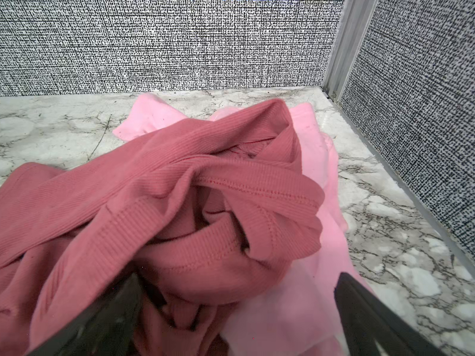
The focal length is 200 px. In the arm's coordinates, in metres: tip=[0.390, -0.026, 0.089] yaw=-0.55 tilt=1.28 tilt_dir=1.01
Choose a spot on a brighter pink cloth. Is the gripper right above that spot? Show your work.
Brighter pink cloth: pixel (288, 322)
Spot straight below the gripper: (236, 297)
Error right in the image ~ 0.029 m
Error up in the image ~ -0.007 m
Image right, in the arm's axes = (cos(yaw), sin(yaw)) = (cos(-0.55), sin(-0.55)) = (0.853, -0.523)
Image up, in the arm's axes = (-sin(yaw), cos(yaw)) = (0.523, 0.853)
Move = error right * image right + error up * image up = 0.029 * (0.853, -0.523) + (-0.007) * (0.523, 0.853) = (0.021, -0.021) m
New position = tip + move = (0.390, -0.026) + (0.021, -0.021) = (0.411, -0.047) m
Distance to move = sqrt(0.021**2 + (-0.021)**2) = 0.030 m
Lined up (within 0.02 m)? 0.030 >= 0.02, so no
